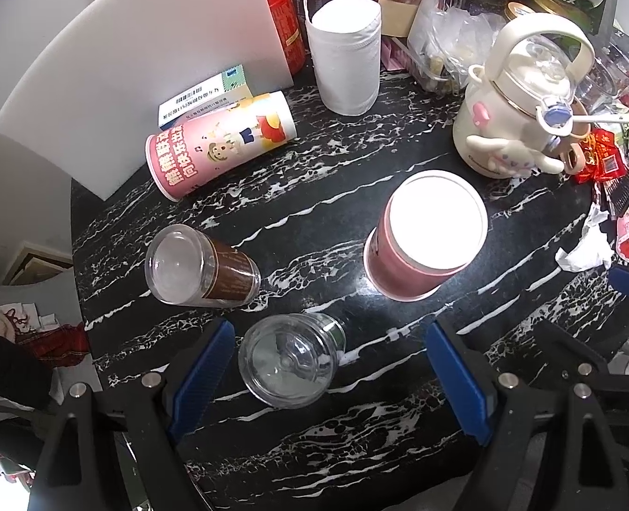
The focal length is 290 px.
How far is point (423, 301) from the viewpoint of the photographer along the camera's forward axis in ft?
0.91

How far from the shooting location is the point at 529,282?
10.14 inches

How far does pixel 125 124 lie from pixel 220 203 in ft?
0.60

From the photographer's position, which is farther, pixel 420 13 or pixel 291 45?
pixel 291 45

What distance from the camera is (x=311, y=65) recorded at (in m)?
0.36

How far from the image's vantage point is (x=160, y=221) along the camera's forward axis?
0.35m

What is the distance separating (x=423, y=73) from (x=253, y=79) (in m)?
0.22

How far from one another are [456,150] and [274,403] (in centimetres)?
32.5

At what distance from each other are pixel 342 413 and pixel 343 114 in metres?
0.35

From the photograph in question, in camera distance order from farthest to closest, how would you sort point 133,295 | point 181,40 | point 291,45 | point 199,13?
point 133,295 → point 291,45 → point 181,40 → point 199,13

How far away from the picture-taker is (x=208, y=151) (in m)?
0.28

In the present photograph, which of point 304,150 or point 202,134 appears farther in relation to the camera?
point 304,150

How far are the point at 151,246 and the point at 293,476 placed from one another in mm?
292

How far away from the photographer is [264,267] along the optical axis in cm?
31.3

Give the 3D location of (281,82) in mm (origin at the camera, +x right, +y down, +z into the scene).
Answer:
(-49, -237, 341)

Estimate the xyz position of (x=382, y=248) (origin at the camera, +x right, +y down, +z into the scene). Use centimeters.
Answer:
(4.5, -0.5, 18.5)

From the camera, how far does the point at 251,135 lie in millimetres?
283

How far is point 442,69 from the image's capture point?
25.6cm

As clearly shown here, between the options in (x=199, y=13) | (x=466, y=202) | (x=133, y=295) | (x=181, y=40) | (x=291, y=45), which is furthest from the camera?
(x=133, y=295)

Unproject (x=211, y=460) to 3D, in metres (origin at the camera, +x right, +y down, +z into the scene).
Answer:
(-0.136, 0.265, 0.281)

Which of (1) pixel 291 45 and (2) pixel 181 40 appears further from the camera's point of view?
(1) pixel 291 45

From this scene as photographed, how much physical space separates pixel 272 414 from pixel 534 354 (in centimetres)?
30.5

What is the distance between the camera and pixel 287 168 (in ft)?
1.08
